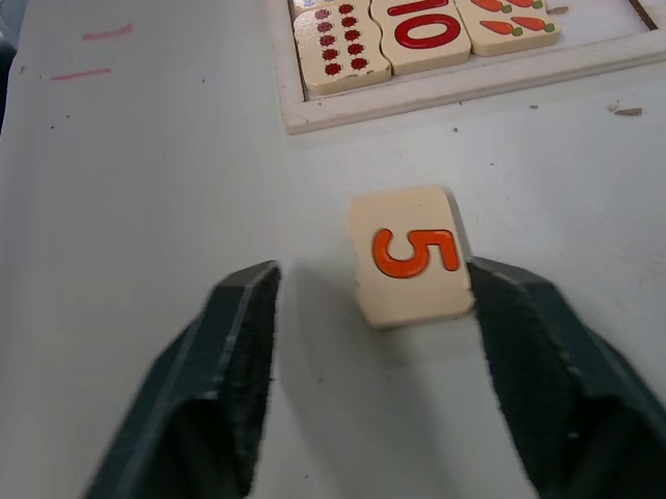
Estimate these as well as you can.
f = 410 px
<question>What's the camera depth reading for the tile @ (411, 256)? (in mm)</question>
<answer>108</answer>
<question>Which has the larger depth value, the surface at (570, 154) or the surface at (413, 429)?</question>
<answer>surface at (570, 154)</answer>
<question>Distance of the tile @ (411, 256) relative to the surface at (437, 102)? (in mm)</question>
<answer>53</answer>
